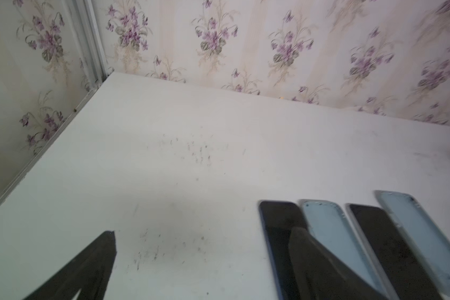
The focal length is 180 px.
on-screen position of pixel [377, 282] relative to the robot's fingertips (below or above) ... below
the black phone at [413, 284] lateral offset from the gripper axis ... right 29.5 cm
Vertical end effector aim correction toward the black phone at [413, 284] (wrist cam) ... down
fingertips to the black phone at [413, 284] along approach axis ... 7.4 cm
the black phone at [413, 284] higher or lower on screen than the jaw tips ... lower
